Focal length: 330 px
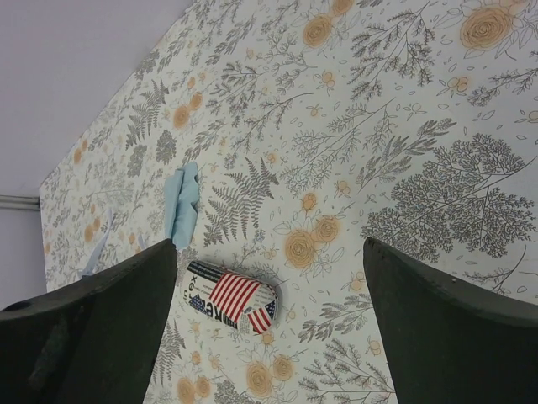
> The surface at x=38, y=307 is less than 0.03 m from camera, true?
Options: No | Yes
No
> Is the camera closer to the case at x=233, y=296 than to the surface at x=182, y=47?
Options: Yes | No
Yes
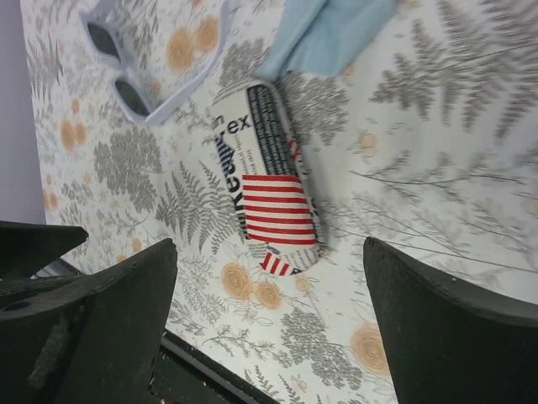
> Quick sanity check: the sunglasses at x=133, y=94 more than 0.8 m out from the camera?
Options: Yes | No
No
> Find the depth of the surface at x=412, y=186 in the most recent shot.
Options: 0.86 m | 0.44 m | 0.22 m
0.22 m
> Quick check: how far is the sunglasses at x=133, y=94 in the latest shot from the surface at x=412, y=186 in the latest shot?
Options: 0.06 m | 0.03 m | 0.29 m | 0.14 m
0.29 m
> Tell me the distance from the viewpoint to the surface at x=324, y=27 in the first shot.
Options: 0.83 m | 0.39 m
0.39 m
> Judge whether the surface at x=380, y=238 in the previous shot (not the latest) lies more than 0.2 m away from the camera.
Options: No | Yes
Yes
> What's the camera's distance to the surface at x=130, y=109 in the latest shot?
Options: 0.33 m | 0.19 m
0.33 m
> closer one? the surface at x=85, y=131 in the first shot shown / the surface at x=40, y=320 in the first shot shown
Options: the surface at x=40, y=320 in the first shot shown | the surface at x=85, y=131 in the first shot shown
the surface at x=40, y=320 in the first shot shown
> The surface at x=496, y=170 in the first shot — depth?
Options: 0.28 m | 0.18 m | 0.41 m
0.28 m
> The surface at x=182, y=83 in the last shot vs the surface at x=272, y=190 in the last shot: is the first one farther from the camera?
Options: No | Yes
Yes
